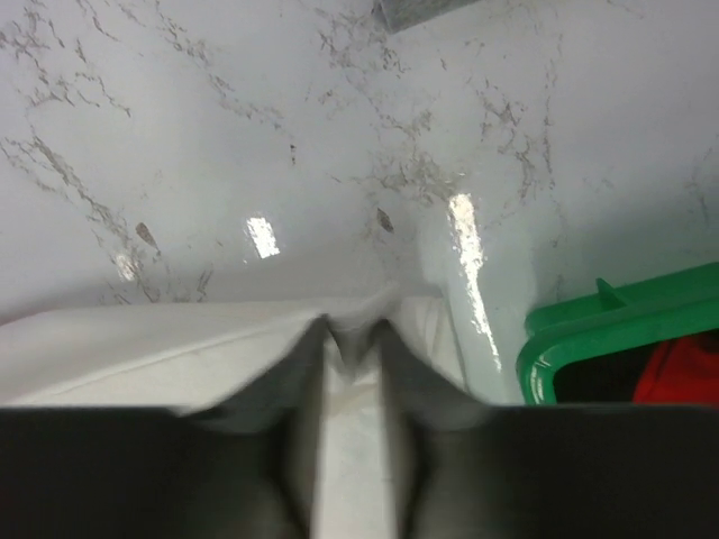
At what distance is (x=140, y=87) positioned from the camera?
0.213 metres

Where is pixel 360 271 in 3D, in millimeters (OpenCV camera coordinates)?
(1, 0, 228)

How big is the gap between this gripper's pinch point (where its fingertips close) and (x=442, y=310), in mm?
93

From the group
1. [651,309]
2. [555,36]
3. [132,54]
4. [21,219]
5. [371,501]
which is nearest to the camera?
[651,309]

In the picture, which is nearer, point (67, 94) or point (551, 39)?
point (551, 39)

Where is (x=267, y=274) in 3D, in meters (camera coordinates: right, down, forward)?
(-0.048, 0.002, 0.235)

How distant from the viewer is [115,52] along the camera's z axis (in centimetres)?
21.0

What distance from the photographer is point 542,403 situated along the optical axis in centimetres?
17.1

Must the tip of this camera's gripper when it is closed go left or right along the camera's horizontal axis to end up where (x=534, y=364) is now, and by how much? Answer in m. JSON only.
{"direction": "right", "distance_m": 0.070}

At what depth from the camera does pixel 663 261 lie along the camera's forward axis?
0.209 m

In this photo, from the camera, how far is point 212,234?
0.232 metres

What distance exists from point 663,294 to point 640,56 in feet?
0.344

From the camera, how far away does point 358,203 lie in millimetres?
218

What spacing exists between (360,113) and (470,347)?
0.132m

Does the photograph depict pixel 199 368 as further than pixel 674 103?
Yes

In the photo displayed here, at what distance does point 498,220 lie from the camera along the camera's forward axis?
0.212 m

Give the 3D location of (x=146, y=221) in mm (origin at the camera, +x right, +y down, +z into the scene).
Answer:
(-113, -26, 234)

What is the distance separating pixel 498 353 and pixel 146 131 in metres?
0.214

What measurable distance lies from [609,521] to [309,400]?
0.081 metres

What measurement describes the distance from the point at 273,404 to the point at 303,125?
161mm

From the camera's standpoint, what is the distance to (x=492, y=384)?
238 millimetres

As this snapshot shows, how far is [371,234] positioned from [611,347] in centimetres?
11.6

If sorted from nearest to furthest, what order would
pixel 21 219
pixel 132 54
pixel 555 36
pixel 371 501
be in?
pixel 555 36
pixel 132 54
pixel 21 219
pixel 371 501

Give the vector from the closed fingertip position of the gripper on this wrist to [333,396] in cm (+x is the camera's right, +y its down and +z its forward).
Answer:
(-1.2, 5.2, 10.2)

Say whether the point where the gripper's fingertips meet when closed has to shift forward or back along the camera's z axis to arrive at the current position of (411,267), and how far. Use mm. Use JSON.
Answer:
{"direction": "forward", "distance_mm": 75}

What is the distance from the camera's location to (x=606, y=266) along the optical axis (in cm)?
21.3
